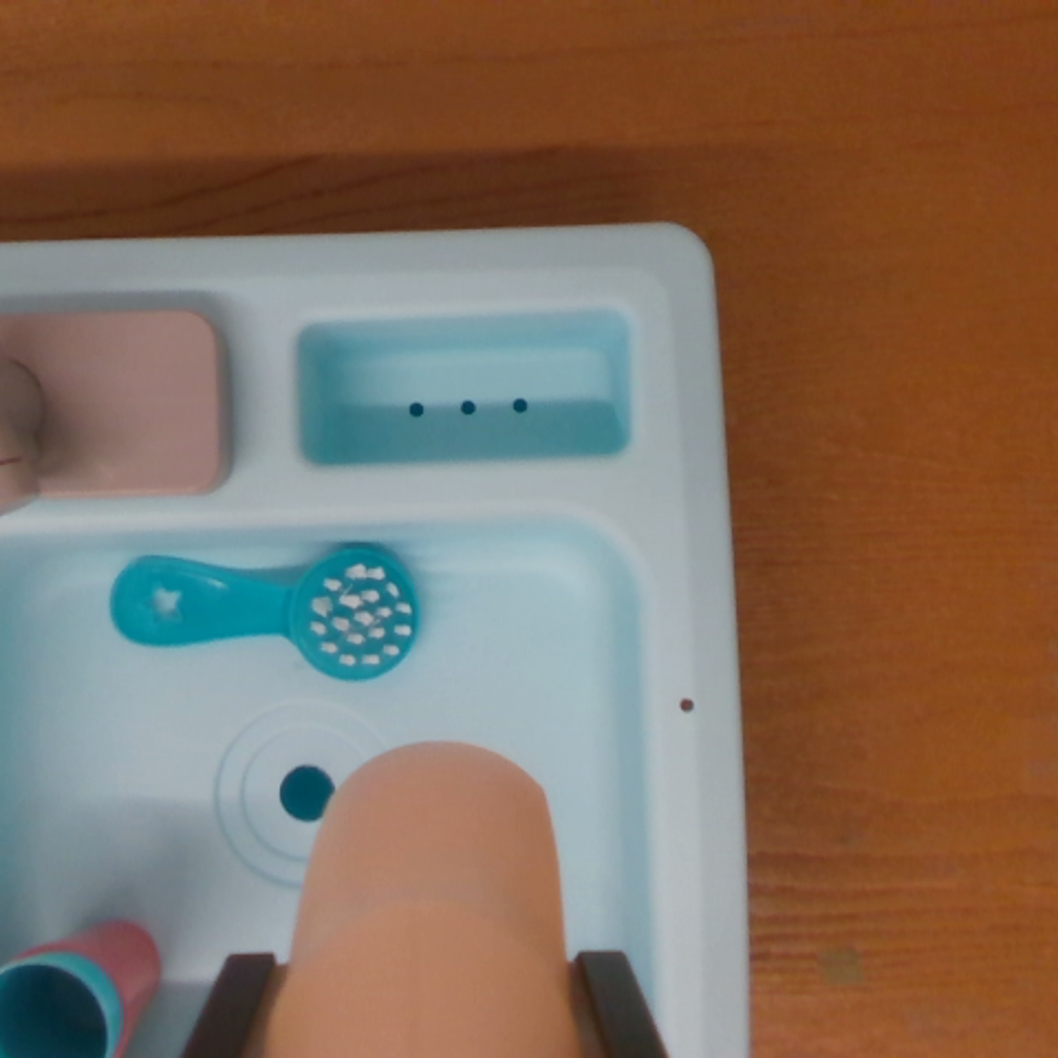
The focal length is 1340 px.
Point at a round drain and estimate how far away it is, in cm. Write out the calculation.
Location: (298, 750)
Edges: (240, 854), (332, 706)
Span in the image = √((332 - 240)² + (854 - 706)²) = 174 px
Physical span ≈ 5.5 cm
Distance = focal length · physical span / span in the image = 1340 · 5.5 / 174 = 42.4 cm
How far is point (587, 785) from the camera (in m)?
0.428
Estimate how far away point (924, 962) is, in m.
0.460
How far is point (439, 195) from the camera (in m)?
0.470
